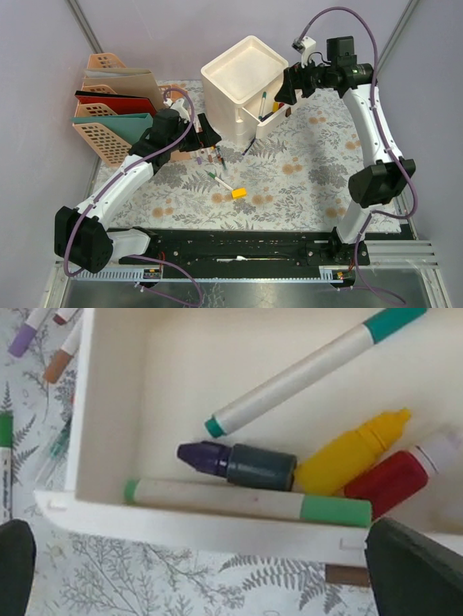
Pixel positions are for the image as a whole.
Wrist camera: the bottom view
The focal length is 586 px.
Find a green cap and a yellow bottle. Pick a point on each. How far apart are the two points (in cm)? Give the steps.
Green cap: at (398, 319), depth ≈ 28.1 cm
Yellow bottle: at (355, 453), depth ≈ 27.1 cm
Difference across the image ≈ 6.9 cm
Depth difference = 28.1 - 27.1 = 1.0 cm
Total distance = √(difference across the image² + depth difference²) = √(6.9² + 1.0²) = 7.0 cm
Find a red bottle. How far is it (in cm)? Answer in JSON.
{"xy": [393, 477], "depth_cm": 26.5}
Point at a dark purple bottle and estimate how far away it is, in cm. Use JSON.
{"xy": [240, 462], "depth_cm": 28.3}
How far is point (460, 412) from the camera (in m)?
0.277
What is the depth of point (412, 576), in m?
0.118
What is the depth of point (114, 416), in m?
0.282
